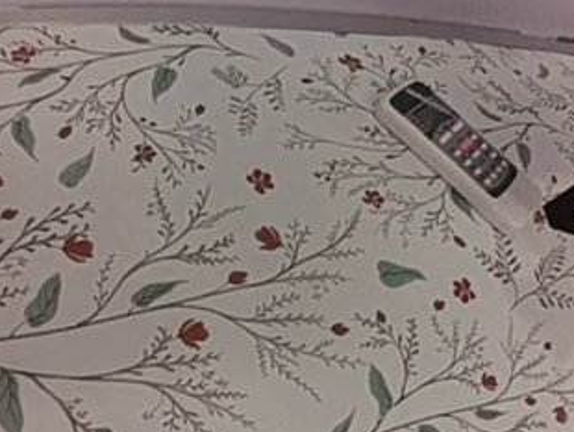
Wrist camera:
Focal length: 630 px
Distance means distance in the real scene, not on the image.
line length the point at [273, 264] to the point at [243, 154] ... 3 in
line length the point at [195, 236] to the point at [378, 232] ... 4 in
line length the point at [141, 368] to the point at [419, 186] ... 9 in
the point at [273, 264] or the point at [350, 62] in front ... the point at [273, 264]
